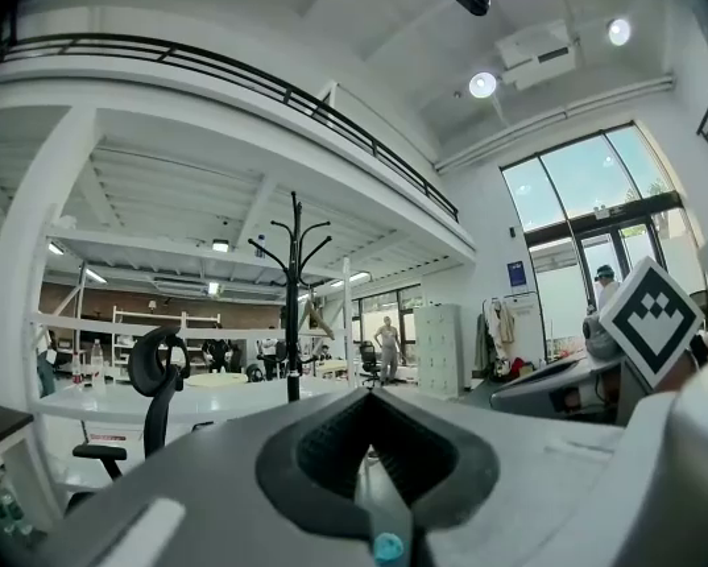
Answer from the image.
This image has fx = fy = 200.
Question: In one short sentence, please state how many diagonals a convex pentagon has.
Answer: A convex pentagon has five diagonals.

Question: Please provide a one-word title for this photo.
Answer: Workspace

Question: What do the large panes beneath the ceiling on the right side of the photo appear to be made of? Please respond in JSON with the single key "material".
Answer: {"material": "glass"}

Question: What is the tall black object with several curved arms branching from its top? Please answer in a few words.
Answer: A coat stand

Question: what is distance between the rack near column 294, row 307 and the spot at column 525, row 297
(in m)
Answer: 3.68 metres.

